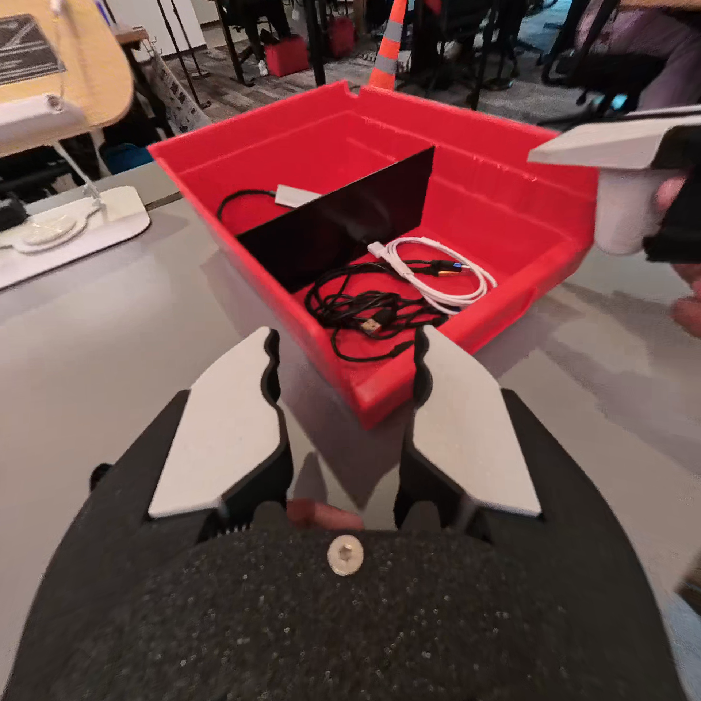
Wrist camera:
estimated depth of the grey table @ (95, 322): 0.28 m.
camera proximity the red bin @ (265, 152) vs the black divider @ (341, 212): The black divider.
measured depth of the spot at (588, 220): 0.19 m.
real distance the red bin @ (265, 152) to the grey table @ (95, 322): 0.24 m.
